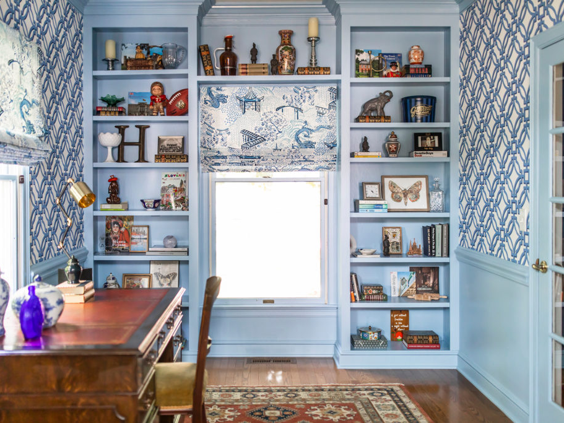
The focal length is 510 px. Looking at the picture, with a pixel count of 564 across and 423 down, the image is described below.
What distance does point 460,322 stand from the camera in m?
4.00

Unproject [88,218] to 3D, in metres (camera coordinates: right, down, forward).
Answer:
(-1.50, 0.05, 3.94)

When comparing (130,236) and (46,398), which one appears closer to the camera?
(46,398)

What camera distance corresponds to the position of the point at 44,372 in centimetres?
168

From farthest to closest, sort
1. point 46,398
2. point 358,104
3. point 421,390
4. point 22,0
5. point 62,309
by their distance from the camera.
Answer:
1. point 358,104
2. point 421,390
3. point 22,0
4. point 62,309
5. point 46,398

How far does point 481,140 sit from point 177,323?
2385 mm

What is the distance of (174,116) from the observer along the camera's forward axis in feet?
12.9

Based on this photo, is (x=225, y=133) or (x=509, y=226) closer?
(x=509, y=226)

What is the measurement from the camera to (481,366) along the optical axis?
357 cm

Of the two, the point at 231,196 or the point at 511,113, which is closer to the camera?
the point at 511,113

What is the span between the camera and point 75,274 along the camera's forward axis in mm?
2378

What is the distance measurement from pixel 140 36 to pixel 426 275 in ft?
9.90

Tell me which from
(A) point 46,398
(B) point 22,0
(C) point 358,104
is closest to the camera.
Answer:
(A) point 46,398

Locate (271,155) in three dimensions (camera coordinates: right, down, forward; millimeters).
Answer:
(-85, -450, 4085)

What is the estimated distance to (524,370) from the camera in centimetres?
299

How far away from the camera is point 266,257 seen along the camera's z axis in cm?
429

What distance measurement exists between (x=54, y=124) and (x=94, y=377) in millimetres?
2173

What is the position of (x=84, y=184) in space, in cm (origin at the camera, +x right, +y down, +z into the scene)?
(-93, -12, 238)

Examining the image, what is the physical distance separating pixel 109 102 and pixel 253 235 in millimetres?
1562

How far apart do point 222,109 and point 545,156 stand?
2359mm

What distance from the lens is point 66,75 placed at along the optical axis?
11.6 ft

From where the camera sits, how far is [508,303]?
3.18 metres

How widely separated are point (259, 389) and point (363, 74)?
2.51 metres
